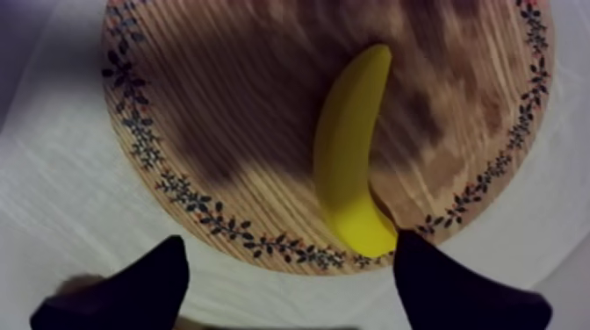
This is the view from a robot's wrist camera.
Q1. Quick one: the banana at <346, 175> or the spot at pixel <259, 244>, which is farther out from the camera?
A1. spot at pixel <259, 244>

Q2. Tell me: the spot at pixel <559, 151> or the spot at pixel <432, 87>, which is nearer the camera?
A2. spot at pixel <432, 87>

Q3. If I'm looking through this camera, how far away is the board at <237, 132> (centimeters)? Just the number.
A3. 20.1

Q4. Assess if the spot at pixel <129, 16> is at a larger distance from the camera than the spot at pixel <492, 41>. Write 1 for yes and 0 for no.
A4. 0

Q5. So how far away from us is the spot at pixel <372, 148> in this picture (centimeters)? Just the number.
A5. 21.9

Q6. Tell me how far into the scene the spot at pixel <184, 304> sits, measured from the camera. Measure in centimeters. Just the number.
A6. 27.3

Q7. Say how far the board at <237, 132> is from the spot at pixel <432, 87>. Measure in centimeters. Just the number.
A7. 12.5

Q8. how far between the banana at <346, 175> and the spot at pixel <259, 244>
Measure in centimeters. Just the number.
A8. 8.6

